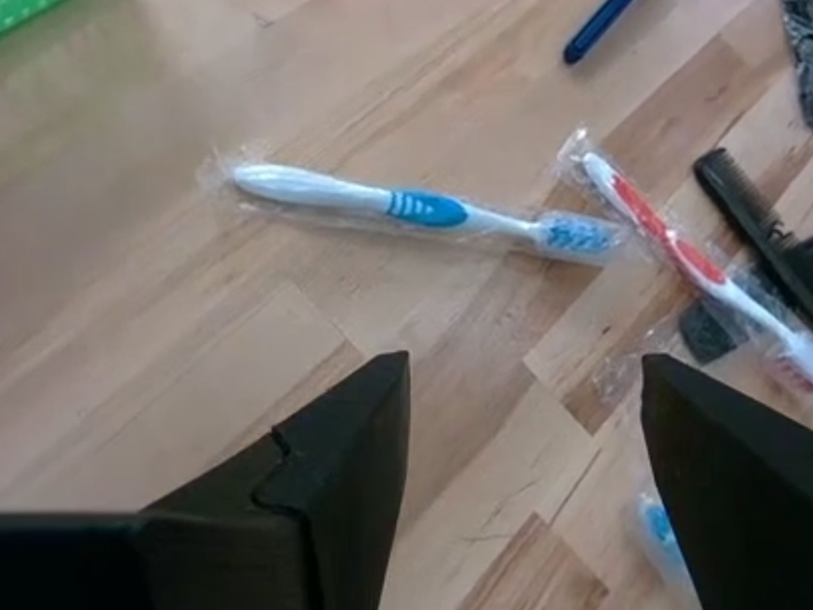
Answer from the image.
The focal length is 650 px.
Question: By how much, and which way, is the toothbrush @ x=566, y=236 off to the side of the gripper? Use a full sentence.
Answer: The lateral move that lines the hand up with the toothbrush @ x=566, y=236 is 1.3 inches to the right.

Question: Should the hand be moved left or right to match up with the bagged black comb @ x=793, y=272? Use a full sentence.
Answer: From the hand's current position, the bagged black comb @ x=793, y=272 is to the right.

Question: how far forward along the gripper's pointing direction is the bagged black comb @ x=793, y=272 relative to the finger tips
Use a full sentence.
Answer: The fingertips would come level with the bagged black comb @ x=793, y=272 after a forward move of 8.4 inches.

Question: Tell me the distance from the viewpoint to the toothbrush @ x=566, y=236. Use a full sentence.
Answer: The toothbrush @ x=566, y=236 has a depth from the camera of 11.0 inches.

